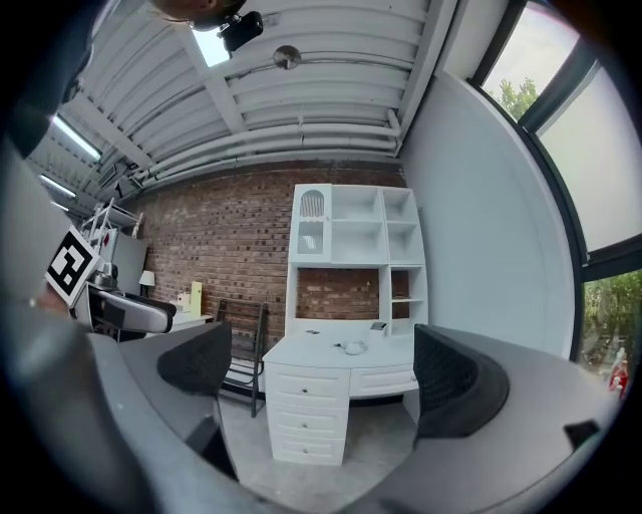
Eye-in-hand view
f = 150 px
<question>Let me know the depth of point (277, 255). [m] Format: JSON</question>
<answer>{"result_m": 1.37}</answer>
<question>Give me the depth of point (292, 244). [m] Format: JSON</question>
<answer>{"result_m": 1.05}</answer>
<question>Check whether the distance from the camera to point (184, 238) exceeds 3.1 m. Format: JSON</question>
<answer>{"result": false}</answer>
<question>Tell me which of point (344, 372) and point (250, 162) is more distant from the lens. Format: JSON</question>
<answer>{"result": "point (250, 162)"}</answer>
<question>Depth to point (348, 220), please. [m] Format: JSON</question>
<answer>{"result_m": 1.09}</answer>
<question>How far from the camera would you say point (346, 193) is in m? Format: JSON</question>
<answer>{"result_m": 1.22}</answer>
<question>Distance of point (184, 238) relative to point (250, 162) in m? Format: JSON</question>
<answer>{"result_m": 1.26}</answer>
